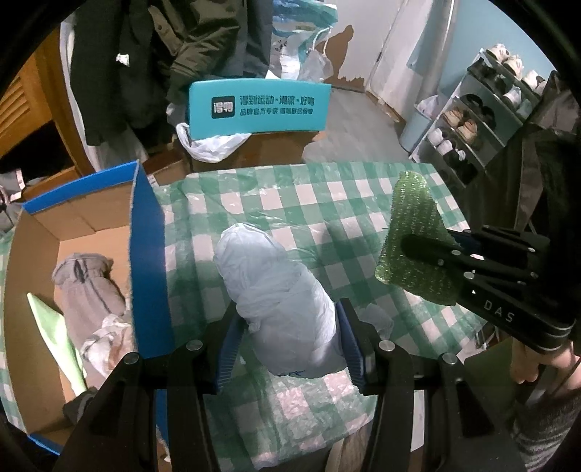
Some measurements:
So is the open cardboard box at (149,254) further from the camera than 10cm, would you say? Yes.
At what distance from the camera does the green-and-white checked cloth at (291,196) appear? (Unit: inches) About 13.4in.
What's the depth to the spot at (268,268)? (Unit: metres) Approximately 0.099m.
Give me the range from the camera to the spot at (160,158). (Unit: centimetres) Looks like 59.4cm.
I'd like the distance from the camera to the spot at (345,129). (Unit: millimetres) Maybe 1127mm.
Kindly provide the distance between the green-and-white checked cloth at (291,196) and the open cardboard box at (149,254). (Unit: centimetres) About 22.4cm, straight-line.
